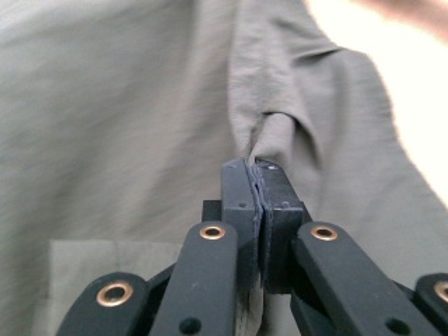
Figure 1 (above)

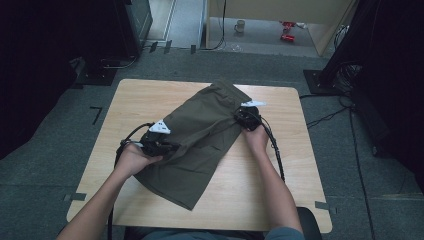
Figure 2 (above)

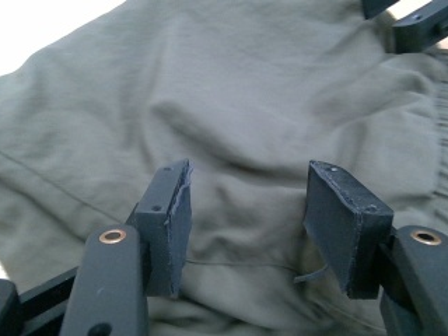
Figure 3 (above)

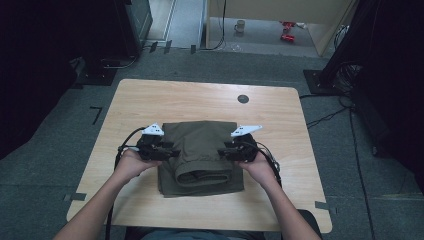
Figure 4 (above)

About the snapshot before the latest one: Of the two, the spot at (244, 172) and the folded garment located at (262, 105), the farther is the folded garment located at (262, 105).
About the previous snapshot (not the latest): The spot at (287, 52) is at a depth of 0.199 meters.
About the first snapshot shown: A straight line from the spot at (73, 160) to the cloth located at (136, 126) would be 0.045 meters long.
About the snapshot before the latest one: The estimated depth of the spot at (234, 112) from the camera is 0.165 meters.
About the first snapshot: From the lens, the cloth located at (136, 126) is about 0.206 meters away.
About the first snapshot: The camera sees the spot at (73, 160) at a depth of 0.192 meters.
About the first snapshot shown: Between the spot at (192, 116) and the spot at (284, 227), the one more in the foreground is the spot at (284, 227).
